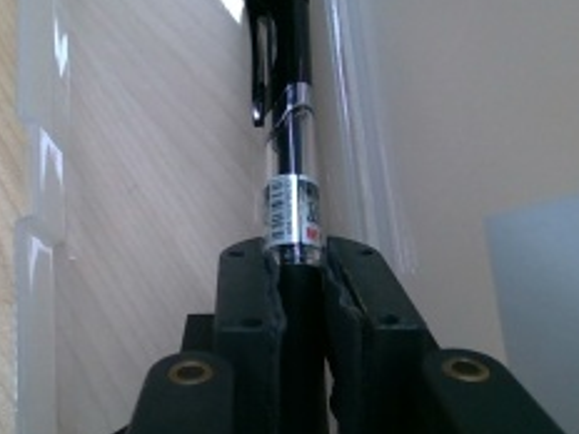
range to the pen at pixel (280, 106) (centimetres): 11.2
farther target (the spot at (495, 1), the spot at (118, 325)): spot at (495, 1)
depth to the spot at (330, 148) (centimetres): 14.1
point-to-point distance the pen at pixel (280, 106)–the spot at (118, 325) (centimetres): 6.2
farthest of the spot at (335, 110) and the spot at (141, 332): spot at (335, 110)
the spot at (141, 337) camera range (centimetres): 12.3
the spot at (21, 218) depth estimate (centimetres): 12.6
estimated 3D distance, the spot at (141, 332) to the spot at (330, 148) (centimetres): 6.6
